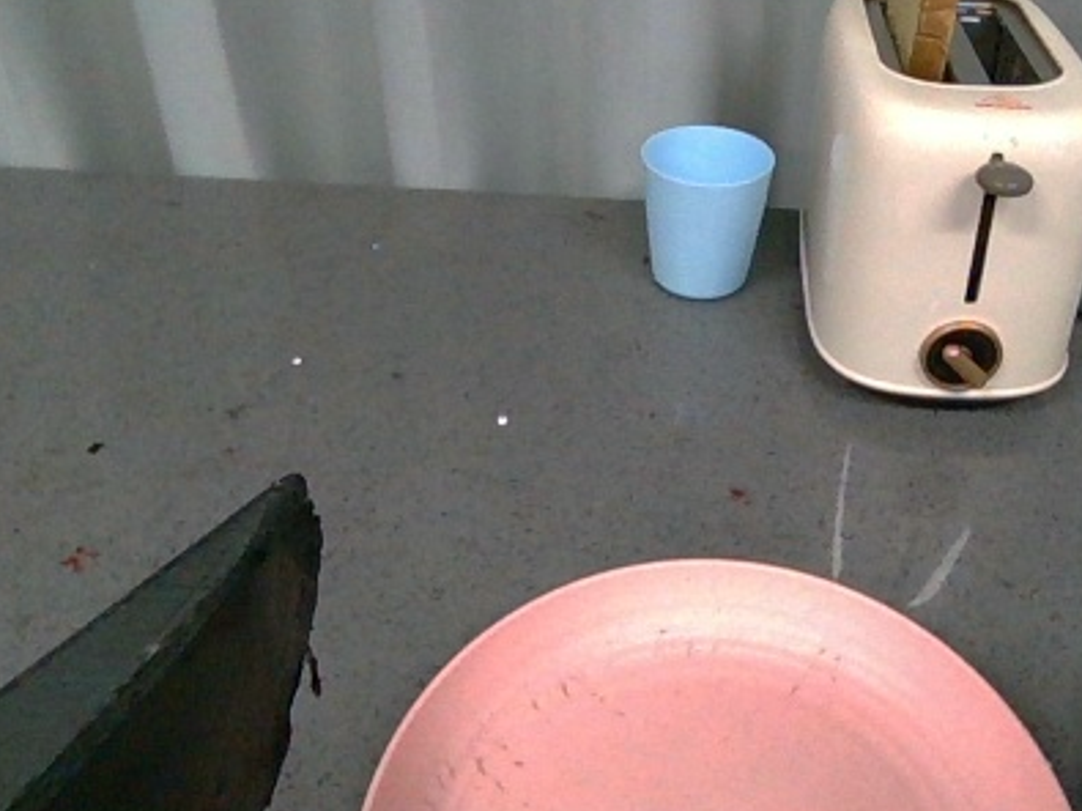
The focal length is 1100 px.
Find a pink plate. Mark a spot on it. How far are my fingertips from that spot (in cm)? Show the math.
Where the fingertips would meet: pixel (763, 517), depth ≈ 10.2 cm
Pink plate: pixel (688, 738), depth ≈ 40.4 cm
Ahead = object depth - fingertip depth = 40.4 - 10.2 = 30.2 cm
Right of the fingertips ≈ -0.1 cm
Down from the fingertips ≈ 14.6 cm
Distance = √(ahead² + right² + down²) = √(30.2² + (-0.1)² + 14.6²) = 33.5 cm
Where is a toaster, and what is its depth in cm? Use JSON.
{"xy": [957, 190], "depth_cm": 50.3}
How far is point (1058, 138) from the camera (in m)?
0.495
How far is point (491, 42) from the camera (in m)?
0.742
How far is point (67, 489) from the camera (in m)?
0.506
